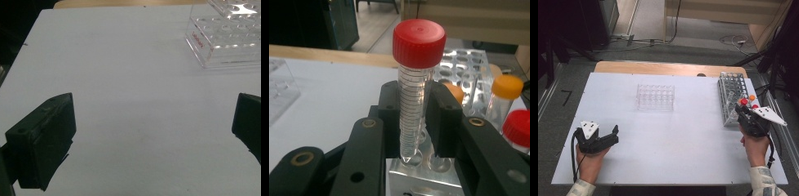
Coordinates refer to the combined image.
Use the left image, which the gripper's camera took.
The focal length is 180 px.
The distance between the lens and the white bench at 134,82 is 22 centimeters.
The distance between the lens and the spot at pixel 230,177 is 14 centimeters.
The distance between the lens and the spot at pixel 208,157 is 15 centimeters.
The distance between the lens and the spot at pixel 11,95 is 20 centimeters.
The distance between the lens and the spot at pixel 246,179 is 14 centimeters.
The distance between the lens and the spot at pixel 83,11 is 35 centimeters.
